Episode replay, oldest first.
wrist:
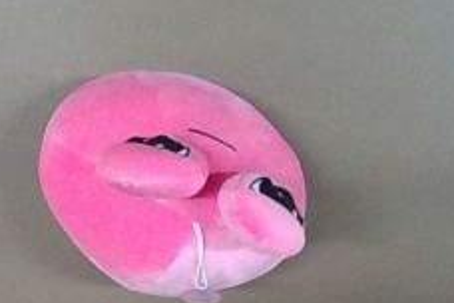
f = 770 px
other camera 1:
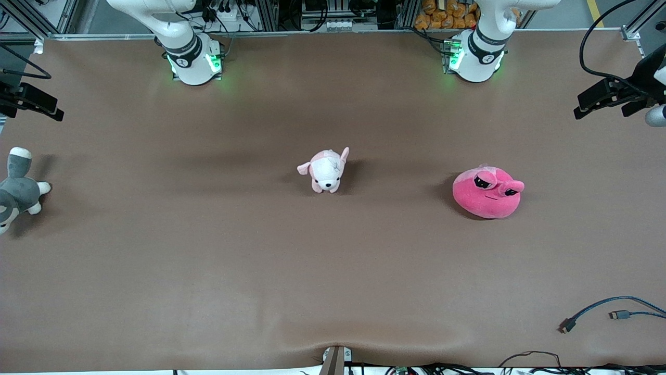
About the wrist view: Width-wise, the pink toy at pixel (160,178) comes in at 150 millimetres.
